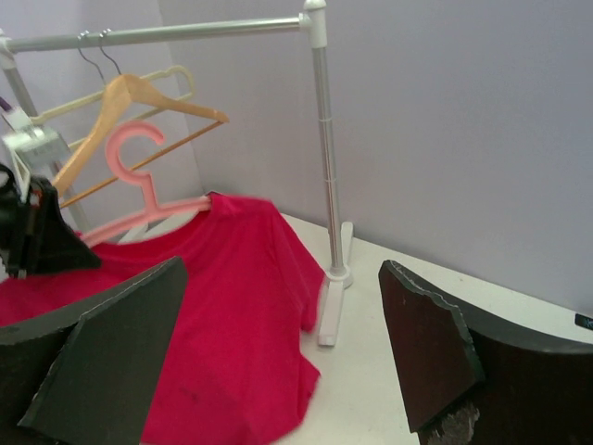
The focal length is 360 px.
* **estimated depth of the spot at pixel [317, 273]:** 704 mm
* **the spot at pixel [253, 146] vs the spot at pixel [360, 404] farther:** The spot at pixel [253, 146]
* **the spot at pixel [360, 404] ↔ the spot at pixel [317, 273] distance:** 240 mm
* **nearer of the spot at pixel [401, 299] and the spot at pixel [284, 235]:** The spot at pixel [401, 299]
